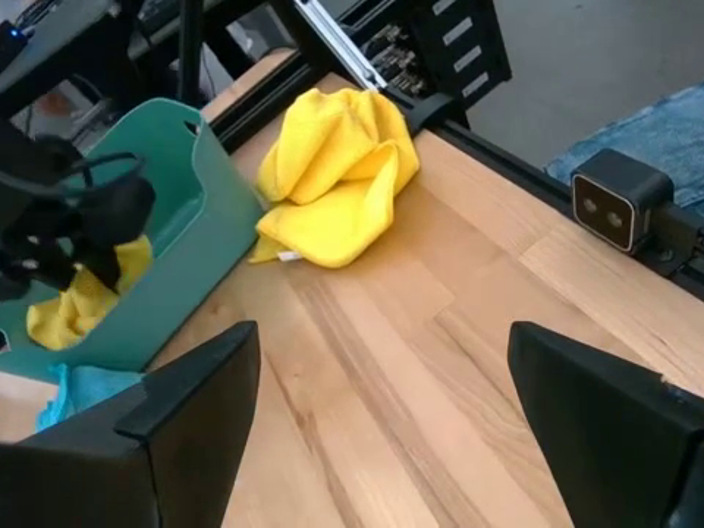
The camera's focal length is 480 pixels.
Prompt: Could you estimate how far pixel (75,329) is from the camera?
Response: Roughly 41.3 cm.

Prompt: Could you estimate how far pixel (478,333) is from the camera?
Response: Roughly 31.0 cm.

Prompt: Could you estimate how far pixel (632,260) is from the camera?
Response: Roughly 28.9 cm.

